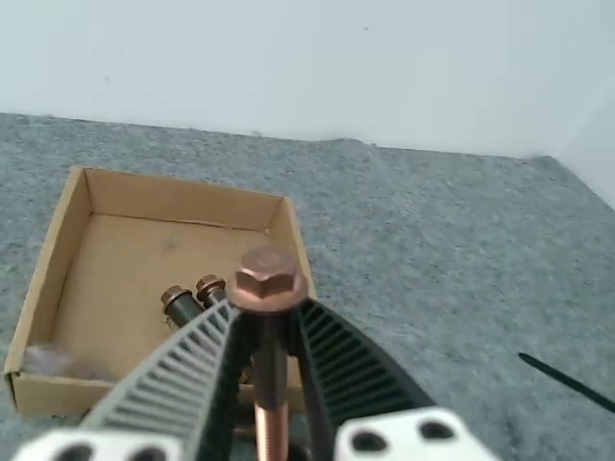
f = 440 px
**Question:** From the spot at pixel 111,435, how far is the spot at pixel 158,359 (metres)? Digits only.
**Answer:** 0.022

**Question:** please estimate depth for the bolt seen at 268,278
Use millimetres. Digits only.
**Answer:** 105

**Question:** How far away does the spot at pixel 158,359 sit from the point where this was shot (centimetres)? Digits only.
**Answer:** 9.3

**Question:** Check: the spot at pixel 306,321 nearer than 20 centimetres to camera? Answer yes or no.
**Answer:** Yes

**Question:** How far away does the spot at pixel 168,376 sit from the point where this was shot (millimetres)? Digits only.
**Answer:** 88

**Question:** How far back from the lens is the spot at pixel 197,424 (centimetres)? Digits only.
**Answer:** 7.6

